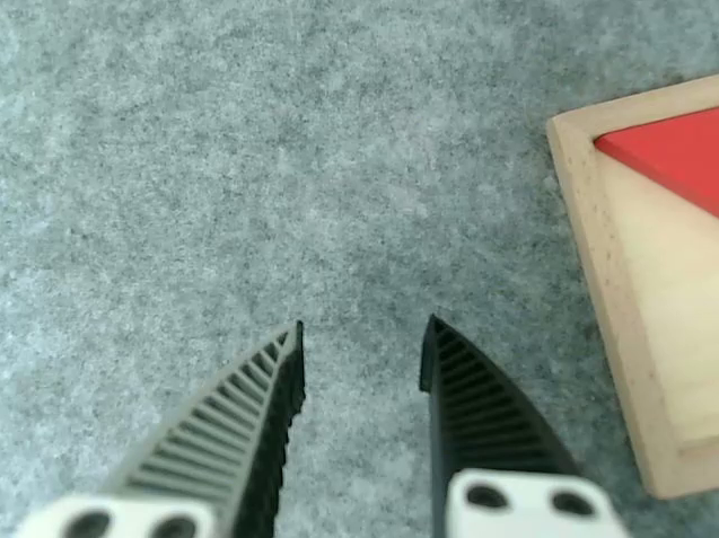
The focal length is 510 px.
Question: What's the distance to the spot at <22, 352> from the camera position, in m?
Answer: The spot at <22, 352> sits about 0.172 metres away.

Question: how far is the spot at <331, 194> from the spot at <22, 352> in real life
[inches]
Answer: Somewhere around 4.6 inches.

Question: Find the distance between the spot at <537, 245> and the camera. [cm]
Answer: Close to 16.5 centimetres.

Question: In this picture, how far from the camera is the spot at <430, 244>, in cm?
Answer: 16.7 centimetres.

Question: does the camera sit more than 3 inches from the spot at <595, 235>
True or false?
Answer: true

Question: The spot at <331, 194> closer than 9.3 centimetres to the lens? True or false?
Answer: false

